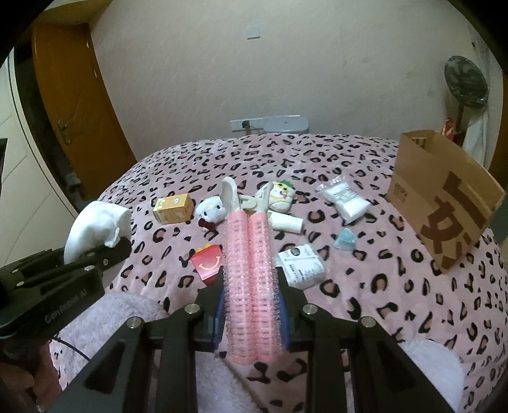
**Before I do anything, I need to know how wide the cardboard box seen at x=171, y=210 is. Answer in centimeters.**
I'd say 6.2 centimeters.

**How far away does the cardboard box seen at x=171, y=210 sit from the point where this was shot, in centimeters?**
Close to 40.2 centimeters.

